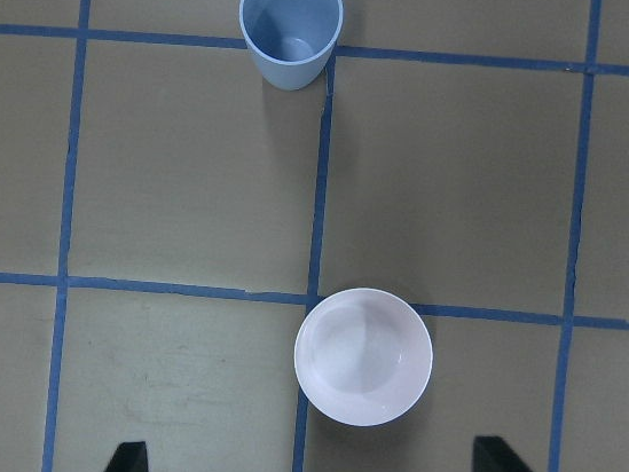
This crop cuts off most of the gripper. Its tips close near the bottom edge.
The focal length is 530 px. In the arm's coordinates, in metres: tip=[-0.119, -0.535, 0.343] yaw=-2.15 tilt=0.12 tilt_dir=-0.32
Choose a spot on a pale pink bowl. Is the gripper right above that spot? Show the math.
Pale pink bowl: at (363, 356)
Going straight down, the gripper lands at: (290, 323)
Offset right in the picture ≈ 0.069 m
Offset up in the picture ≈ -0.032 m
Picture right, in the arm's axes = (cos(yaw), sin(yaw)) = (cos(-2.15), sin(-2.15)) = (-0.547, -0.837)
Picture up, in the arm's axes = (-sin(yaw), cos(yaw)) = (0.837, -0.547)
Move = offset right · picture right + offset up · picture up = 0.069 · (-0.547, -0.837) + (-0.032) · (0.837, -0.547) = (-0.065, -0.040) m
Goal = tip + move = (-0.119, -0.535) + (-0.065, -0.040) = (-0.184, -0.575) m
Distance to move = √((-0.065)² + (-0.040)²) = 0.076 m
Lined up (within 0.02 m)? 0.076 ≥ 0.02, so no
